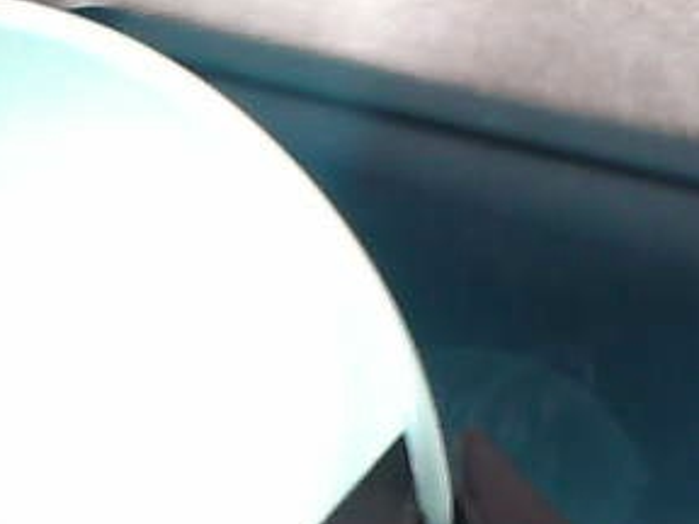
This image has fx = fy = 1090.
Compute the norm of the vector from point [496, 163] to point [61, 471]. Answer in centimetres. Roughly 14.1cm
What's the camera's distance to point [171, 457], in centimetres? Roughly 16.4cm
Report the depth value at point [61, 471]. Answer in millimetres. Roughly 169mm
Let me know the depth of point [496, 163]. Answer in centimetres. Roughly 27.1cm
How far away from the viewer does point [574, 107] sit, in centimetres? Roughly 27.0cm
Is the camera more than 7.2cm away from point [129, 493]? Yep
